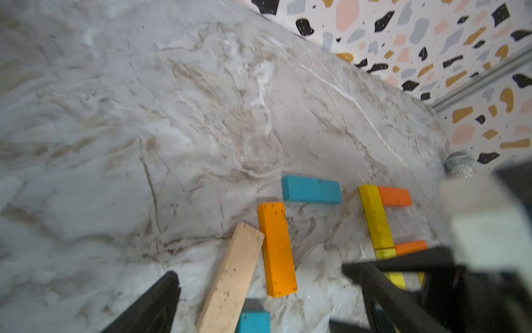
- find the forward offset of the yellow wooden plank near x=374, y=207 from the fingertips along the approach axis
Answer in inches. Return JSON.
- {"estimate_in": 6.7}
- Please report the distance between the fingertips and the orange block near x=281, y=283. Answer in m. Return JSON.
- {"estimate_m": 0.105}
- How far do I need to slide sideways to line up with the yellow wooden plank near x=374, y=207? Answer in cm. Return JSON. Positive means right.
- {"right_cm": 17.1}
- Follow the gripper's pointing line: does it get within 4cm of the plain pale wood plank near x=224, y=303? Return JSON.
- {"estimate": false}
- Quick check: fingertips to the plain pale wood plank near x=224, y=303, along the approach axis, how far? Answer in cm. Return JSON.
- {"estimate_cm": 3.4}
